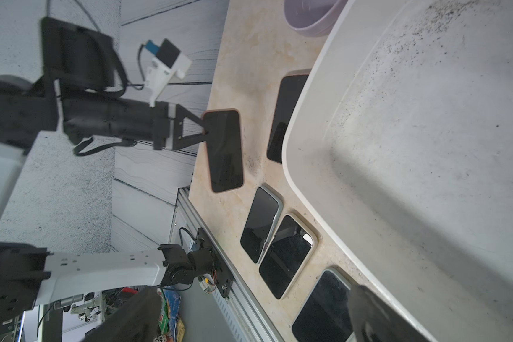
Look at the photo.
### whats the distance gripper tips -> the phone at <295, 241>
Around 26.9 cm

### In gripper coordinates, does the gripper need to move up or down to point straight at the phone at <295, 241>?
Down

